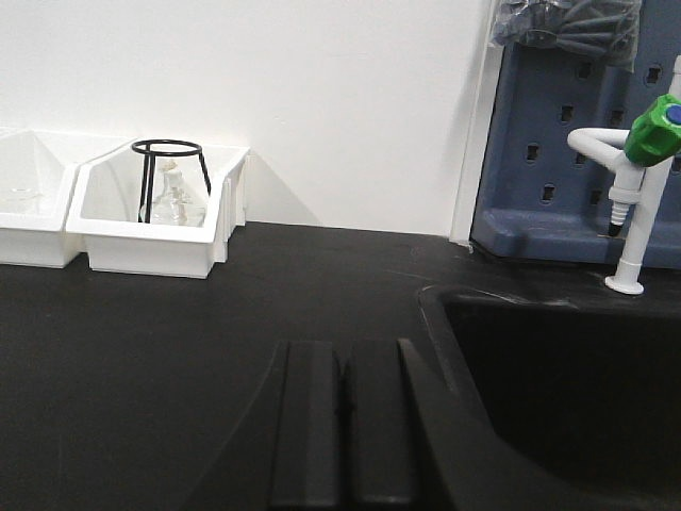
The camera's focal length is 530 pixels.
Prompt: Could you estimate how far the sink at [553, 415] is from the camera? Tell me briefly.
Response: Somewhere near 64.6 cm.

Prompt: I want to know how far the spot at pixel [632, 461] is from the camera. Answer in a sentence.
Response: It's 66.8 cm away.

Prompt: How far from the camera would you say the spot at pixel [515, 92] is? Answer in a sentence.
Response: That's 69.9 cm.

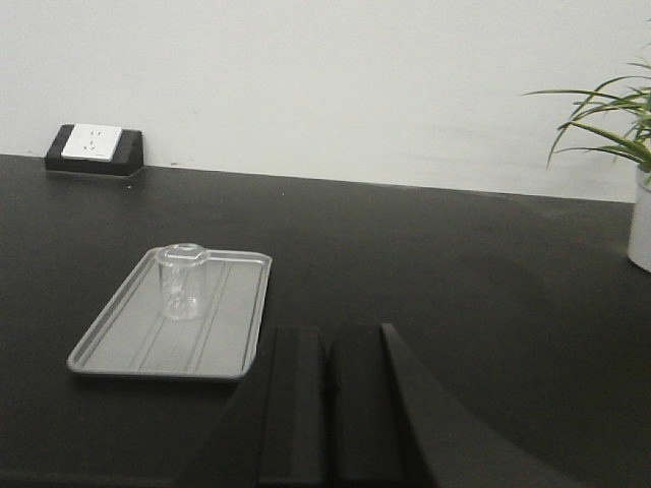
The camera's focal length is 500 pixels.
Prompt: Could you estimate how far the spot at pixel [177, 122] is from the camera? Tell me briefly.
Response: Somewhere near 96.7 cm.

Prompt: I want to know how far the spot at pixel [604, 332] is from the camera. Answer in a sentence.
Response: It's 53.5 cm away.

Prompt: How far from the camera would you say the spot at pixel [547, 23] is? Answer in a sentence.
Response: That's 91.7 cm.

